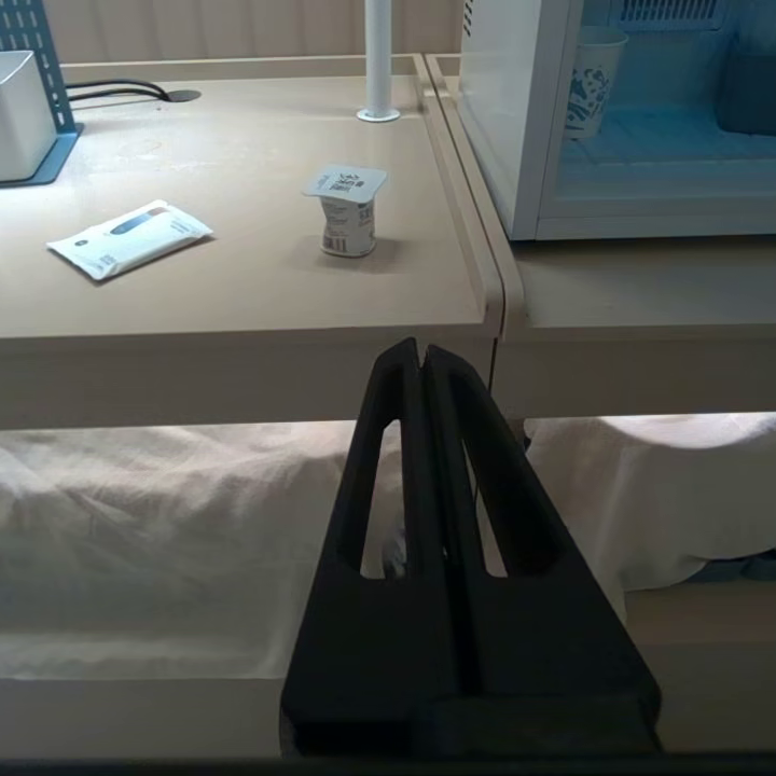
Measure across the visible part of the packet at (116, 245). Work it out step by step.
True span ≈ 12.1 cm
Edge pixels: (72, 263), (191, 216)
Span in pixels = √((191 − 72)² + (263 − 216)²) = 128 px
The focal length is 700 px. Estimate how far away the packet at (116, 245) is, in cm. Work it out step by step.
Depth = focal length × true span ÷ span in pixels = 700 × 12.1 ÷ 128 = 66.2 cm
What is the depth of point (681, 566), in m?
0.89
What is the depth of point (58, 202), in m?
0.73
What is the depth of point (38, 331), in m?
0.55
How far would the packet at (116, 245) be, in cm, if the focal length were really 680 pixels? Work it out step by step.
Depth = focal length × true span ÷ span in pixels = 680 × 12.1 ÷ 128 = 64.3 cm
